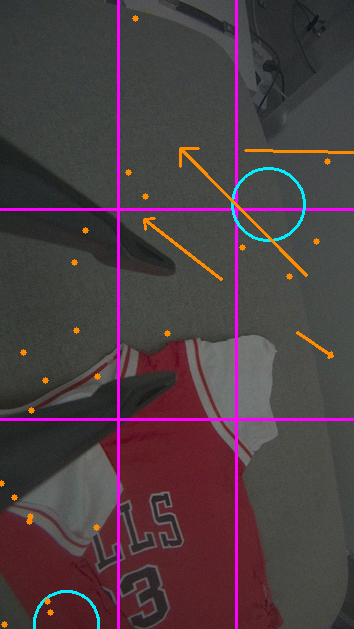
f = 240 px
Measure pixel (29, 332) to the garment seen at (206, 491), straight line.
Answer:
246 millimeters
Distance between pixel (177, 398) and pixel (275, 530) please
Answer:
268 millimeters
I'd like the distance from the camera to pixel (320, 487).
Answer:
388 millimeters
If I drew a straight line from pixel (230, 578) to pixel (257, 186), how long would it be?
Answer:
503 millimeters
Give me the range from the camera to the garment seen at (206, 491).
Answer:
262 millimeters
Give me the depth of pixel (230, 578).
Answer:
285 millimeters
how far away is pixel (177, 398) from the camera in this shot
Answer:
242 millimeters
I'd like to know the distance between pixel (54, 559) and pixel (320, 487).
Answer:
398 millimeters
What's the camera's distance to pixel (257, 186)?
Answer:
314 millimeters
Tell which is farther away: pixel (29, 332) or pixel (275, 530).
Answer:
Pixel (275, 530)
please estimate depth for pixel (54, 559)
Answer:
194 millimeters
